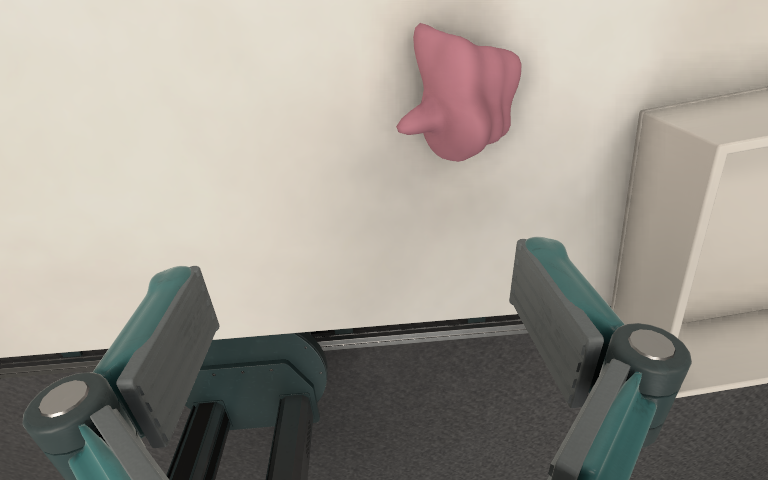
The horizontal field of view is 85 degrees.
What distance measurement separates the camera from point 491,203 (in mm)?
385

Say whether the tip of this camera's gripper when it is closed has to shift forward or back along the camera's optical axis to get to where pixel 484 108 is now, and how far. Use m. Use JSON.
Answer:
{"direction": "forward", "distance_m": 0.130}

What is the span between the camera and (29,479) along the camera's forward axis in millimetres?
1735

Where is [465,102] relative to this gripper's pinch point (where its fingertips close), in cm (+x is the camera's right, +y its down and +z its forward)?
(5.7, -9.8, 12.5)

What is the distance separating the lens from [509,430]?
1766 millimetres

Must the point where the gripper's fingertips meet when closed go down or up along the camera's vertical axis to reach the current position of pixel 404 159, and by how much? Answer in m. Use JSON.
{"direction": "up", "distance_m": 0.082}

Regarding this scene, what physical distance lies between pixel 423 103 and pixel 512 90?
64mm

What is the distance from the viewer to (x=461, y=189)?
376 millimetres

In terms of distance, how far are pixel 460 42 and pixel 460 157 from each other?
0.07 meters

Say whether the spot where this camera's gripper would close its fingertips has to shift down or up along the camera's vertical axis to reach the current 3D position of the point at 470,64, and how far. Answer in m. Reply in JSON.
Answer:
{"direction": "up", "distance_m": 0.120}

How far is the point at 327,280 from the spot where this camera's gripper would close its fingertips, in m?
0.29

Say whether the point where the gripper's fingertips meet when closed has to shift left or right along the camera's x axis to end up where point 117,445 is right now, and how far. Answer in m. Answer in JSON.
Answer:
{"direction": "left", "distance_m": 0.042}

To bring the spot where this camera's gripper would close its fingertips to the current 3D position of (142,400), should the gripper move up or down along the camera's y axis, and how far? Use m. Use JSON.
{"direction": "down", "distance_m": 0.022}

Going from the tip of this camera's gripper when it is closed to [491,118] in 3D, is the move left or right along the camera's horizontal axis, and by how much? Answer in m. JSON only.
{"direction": "right", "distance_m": 0.077}

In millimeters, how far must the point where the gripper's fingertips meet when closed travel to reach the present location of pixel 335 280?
288

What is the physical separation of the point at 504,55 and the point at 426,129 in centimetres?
6.9

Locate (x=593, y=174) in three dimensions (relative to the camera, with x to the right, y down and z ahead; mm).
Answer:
(187, -58, 376)

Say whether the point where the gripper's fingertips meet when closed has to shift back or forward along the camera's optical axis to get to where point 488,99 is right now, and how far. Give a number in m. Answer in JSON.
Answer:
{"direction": "forward", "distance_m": 0.143}

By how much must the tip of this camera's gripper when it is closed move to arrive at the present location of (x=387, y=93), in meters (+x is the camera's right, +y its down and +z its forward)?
(0.009, -0.128, 0.193)

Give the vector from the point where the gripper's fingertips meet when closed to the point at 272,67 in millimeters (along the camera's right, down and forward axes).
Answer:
(-76, -142, 178)
